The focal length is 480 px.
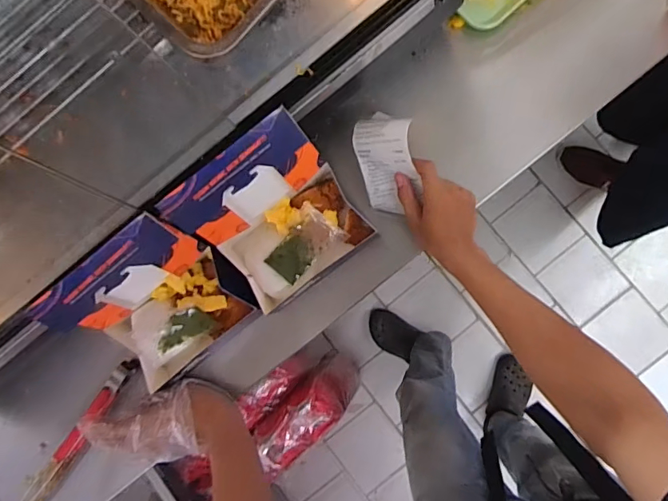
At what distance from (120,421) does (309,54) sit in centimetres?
52.3

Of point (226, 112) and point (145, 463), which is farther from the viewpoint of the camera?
point (145, 463)

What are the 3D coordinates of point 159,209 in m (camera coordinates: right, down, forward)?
(-0.192, -0.046, 0.546)

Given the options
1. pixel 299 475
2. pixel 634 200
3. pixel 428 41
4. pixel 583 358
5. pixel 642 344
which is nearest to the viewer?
pixel 583 358

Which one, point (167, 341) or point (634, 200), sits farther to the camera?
point (634, 200)

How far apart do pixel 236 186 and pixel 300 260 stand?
5.08 inches

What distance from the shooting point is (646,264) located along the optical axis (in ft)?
4.48

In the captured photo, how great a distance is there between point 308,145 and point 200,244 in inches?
7.47

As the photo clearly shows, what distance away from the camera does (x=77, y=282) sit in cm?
56.6

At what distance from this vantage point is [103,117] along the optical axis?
59.0 cm

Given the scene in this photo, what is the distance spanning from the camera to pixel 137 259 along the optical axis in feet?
1.88

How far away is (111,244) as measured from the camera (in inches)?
21.65

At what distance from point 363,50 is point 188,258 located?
0.34 meters

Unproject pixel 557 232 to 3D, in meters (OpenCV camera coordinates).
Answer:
(0.693, -0.058, 1.417)

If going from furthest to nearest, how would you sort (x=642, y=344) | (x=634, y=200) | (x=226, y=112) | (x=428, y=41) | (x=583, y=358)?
(x=642, y=344)
(x=634, y=200)
(x=428, y=41)
(x=226, y=112)
(x=583, y=358)

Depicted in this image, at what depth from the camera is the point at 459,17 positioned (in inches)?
24.75

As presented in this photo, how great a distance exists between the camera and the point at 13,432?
0.76m

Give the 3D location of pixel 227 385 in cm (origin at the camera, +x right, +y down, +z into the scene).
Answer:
(-14.6, 18.7, 68.0)

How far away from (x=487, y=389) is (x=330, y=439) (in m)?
0.53

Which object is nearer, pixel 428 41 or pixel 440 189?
pixel 440 189

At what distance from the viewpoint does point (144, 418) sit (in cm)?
64.0

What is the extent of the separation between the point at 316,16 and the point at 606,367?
467 millimetres

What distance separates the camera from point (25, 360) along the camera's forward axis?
67.2 centimetres
